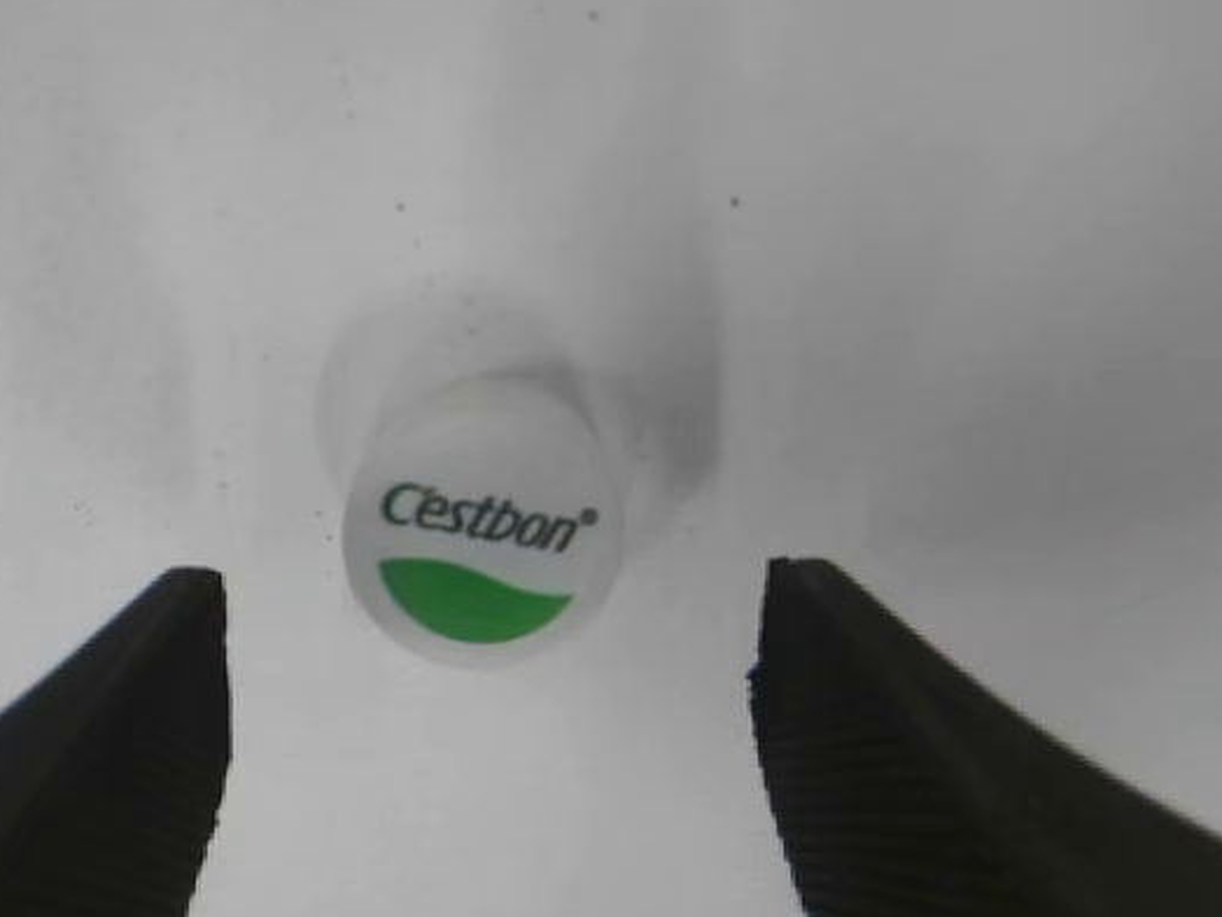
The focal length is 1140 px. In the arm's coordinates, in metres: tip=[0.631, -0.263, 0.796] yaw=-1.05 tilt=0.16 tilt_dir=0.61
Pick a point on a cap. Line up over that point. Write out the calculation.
Cap: pixel (476, 523)
Going straight down, the gripper lands at: (501, 652)
Gap right in the picture ≈ -0.003 m
Gap up in the picture ≈ 0.015 m
Picture right, in the arm's axes = (cos(yaw), sin(yaw)) = (cos(-1.05), sin(-1.05)) = (0.498, -0.867)
Picture up, in the arm's axes = (-sin(yaw), cos(yaw)) = (0.867, 0.498)
Move = gap right × picture right + gap up × picture up = -0.003 × (0.498, -0.867) + 0.015 × (0.867, 0.498) = (0.012, 0.010) m
Target = tip + move = (0.631, -0.263) + (0.012, 0.010) = (0.643, -0.253) m
Length of the move = √(0.012² + 0.010²) = 0.016 m
Lined up before moving (within 0.02 m)? 0.016 < 0.02, so yes
